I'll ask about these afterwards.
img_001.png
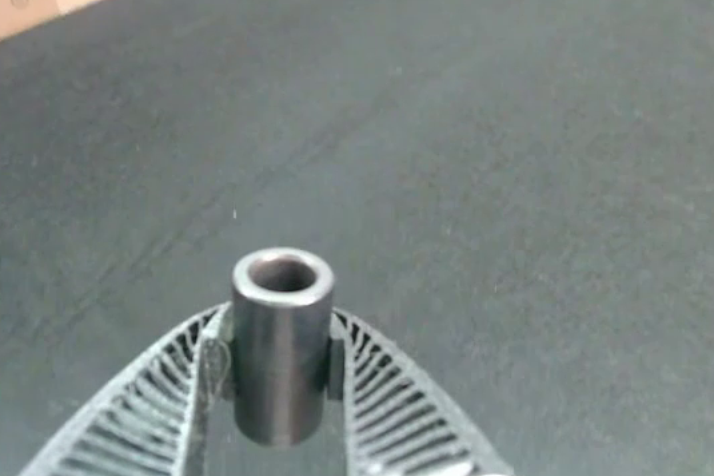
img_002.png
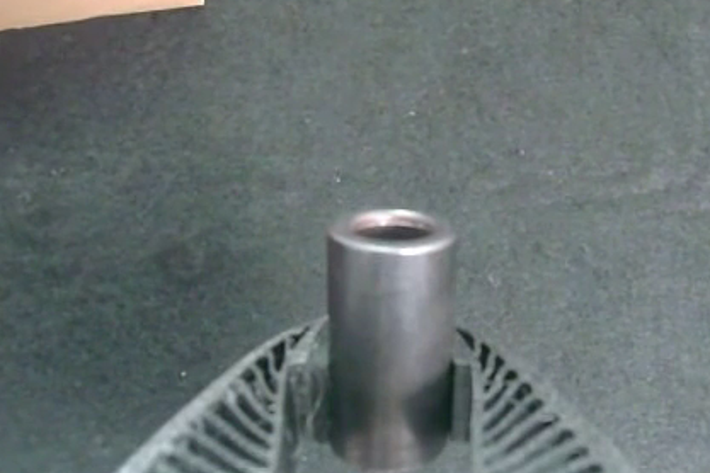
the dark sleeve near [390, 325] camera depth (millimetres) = 113
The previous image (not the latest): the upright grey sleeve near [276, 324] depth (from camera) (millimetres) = 112
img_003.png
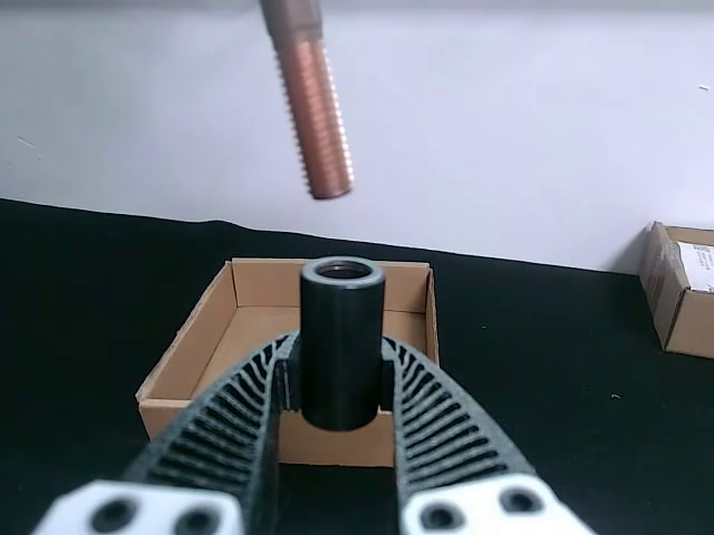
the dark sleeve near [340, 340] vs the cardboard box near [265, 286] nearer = dark sleeve
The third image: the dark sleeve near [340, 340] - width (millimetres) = 18
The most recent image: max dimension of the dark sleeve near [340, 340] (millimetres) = 41
